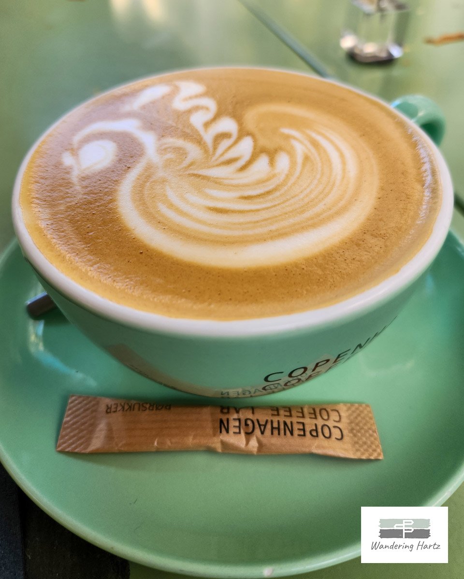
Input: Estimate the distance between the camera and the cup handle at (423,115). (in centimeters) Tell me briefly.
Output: Approximately 21.9 cm.
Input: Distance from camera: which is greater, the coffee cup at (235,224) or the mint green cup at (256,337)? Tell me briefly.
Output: The coffee cup is further away.
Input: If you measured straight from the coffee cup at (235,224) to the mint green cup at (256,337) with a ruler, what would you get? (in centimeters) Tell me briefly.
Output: Straight line: 3.8 cm.
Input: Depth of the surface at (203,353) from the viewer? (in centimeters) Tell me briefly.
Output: Depth: 14.8 cm.
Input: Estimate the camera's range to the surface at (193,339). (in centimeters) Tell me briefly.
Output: It's roughly 14.5 cm from the lens.
